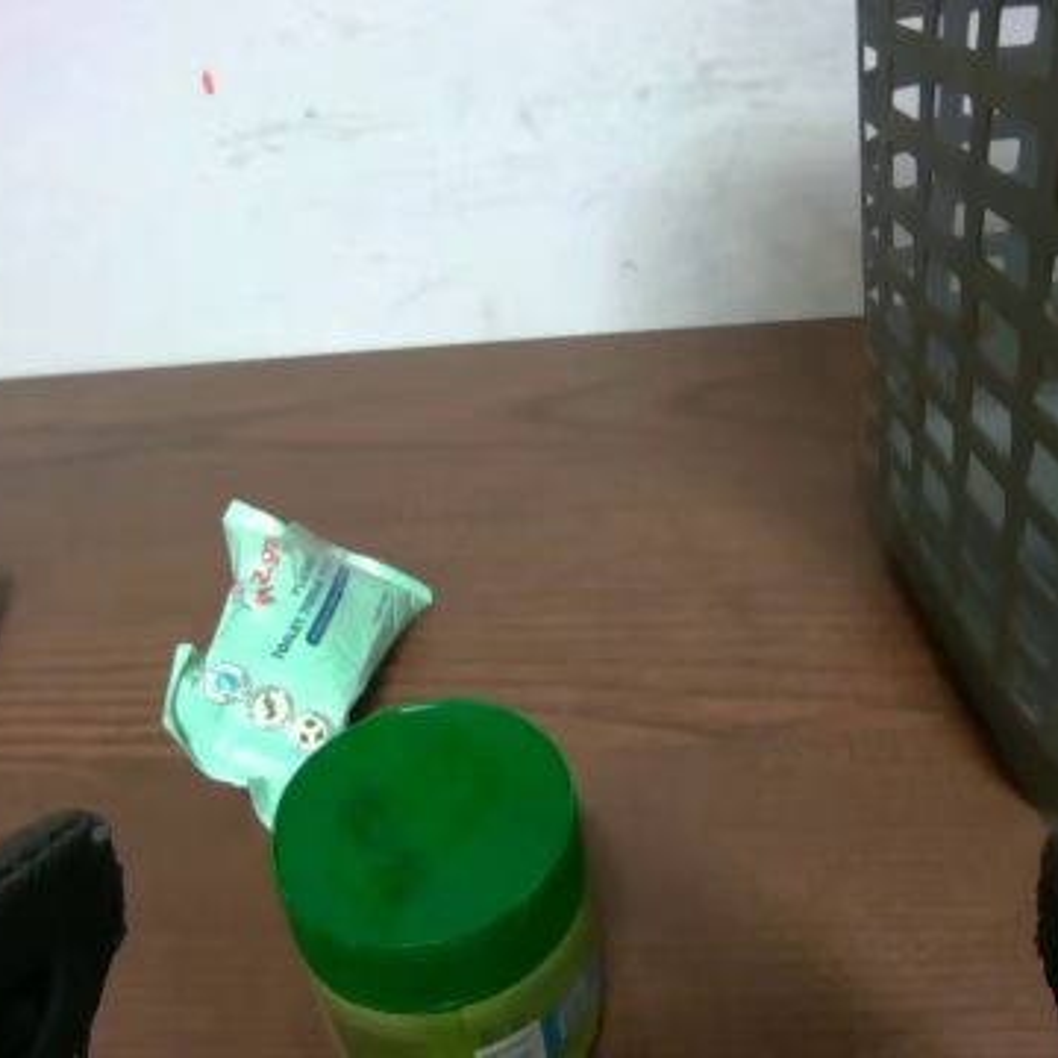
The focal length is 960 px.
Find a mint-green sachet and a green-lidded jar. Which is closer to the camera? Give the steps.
Mint-green sachet: pixel (321, 606), depth: about 33.8 cm
Green-lidded jar: pixel (427, 827), depth: about 20.3 cm
Compare the depths: 20.3 < 33.8
Closer: green-lidded jar
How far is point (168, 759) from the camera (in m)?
0.34
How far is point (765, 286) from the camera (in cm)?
60.0
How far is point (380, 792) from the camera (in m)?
0.21
